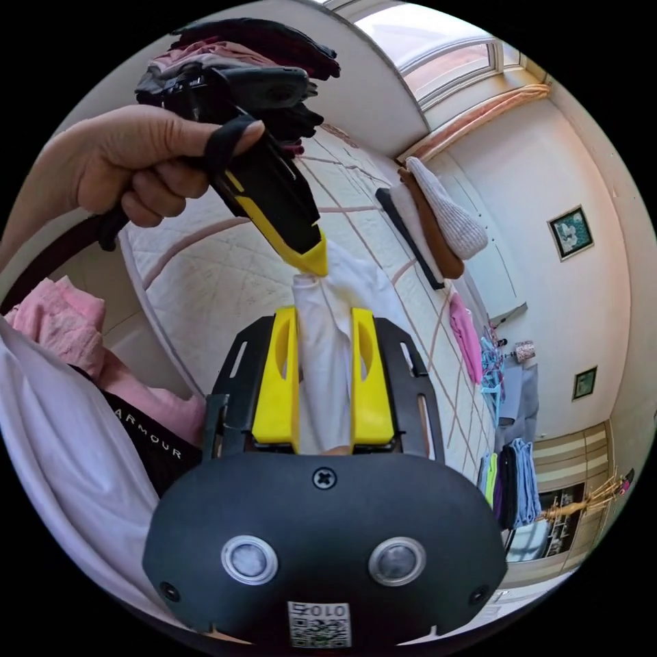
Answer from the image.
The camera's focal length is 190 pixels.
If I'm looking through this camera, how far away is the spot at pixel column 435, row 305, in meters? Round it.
About 0.52 meters

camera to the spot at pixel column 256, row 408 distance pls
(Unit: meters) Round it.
About 0.07 meters

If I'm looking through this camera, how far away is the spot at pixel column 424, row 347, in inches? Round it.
About 15 inches

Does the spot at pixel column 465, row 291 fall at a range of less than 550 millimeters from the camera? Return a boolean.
False

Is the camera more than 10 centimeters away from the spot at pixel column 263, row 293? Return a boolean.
True

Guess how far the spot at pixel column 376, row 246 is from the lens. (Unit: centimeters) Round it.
About 38 centimeters

